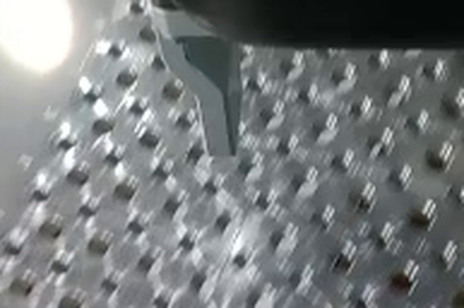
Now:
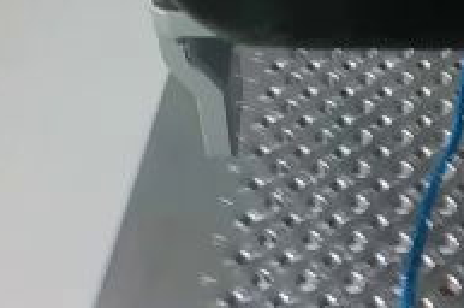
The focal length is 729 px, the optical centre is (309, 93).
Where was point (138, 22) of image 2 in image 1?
out of view
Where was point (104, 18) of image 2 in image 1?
out of view
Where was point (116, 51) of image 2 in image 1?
out of view
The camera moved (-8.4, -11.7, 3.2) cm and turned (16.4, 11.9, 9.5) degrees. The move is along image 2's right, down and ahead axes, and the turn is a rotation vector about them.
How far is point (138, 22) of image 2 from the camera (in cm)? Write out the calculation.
Match in image 1: out of view, so can't triangulate
Depth by eye: about 146.4 cm
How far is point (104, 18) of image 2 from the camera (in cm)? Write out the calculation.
Match in image 1: out of view, so can't triangulate
Depth by eye: about 148.2 cm
